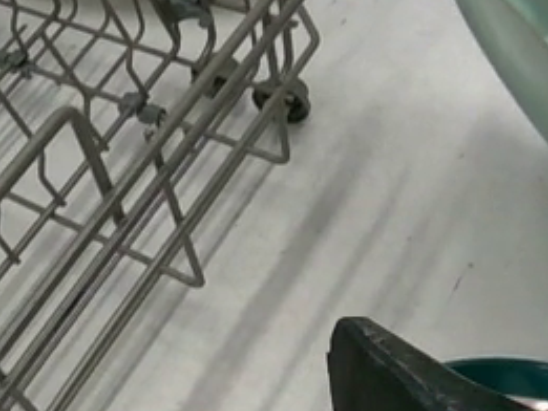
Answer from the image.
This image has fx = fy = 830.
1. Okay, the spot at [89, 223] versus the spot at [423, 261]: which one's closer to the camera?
the spot at [89, 223]
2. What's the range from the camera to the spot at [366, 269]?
roughly 45.9cm
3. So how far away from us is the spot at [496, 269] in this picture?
roughly 45.1cm
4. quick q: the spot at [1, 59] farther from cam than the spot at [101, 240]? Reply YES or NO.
YES
